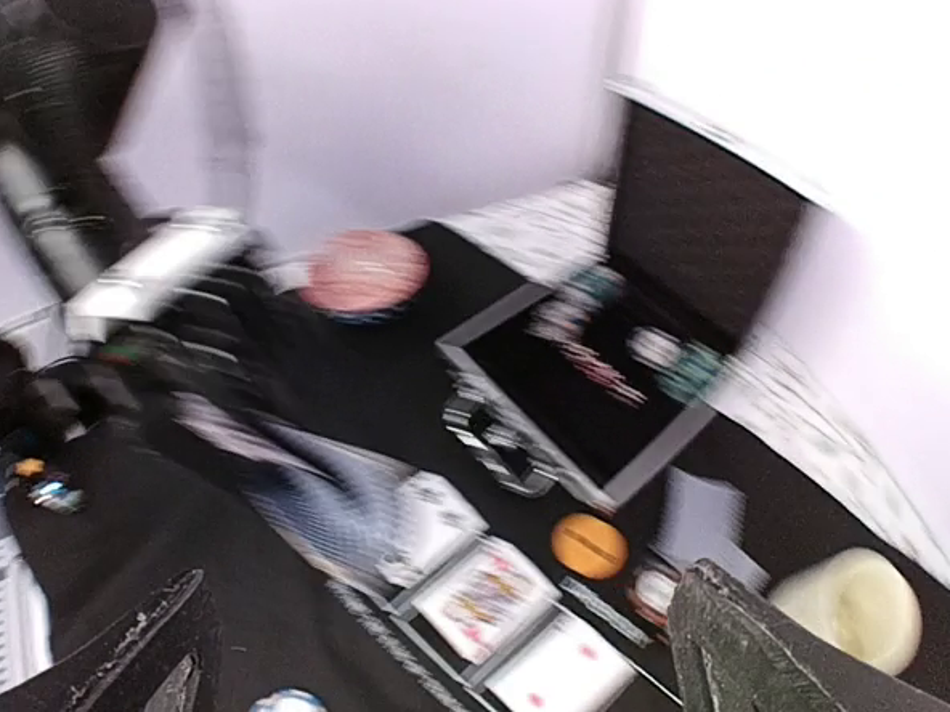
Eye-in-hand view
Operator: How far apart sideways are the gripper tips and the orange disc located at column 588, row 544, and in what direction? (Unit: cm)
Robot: 11.8 centimeters to the right
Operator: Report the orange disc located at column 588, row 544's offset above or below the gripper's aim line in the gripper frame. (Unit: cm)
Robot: 24.1 centimeters down
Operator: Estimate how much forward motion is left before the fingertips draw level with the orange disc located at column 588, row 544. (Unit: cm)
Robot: 22.5 centimeters
